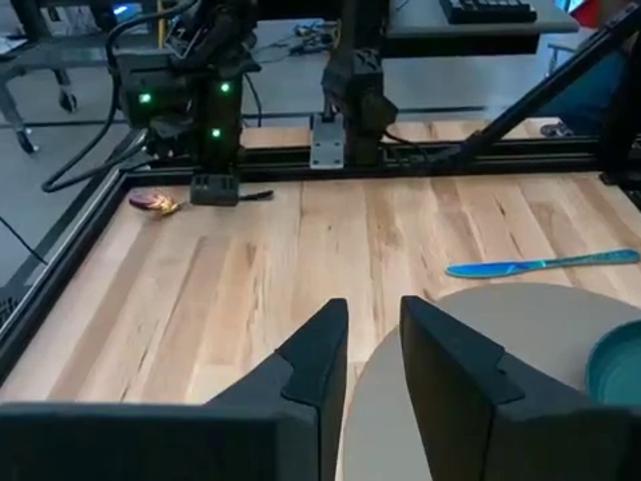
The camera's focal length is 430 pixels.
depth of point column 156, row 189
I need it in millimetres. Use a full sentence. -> Point column 156, row 189 is at a depth of 676 millimetres.
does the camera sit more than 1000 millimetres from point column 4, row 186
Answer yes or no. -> Yes
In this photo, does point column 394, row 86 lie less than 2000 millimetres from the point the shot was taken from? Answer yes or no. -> No
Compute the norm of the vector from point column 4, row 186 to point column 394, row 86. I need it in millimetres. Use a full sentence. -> distance from point column 4, row 186 to point column 394, row 86 is roughly 2489 millimetres
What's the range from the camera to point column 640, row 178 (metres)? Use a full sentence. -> The estimated depth of point column 640, row 178 from the camera is 0.607 metres.
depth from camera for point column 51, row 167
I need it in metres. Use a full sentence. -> From where the picture was taken, point column 51, row 167 is about 2.464 metres away.
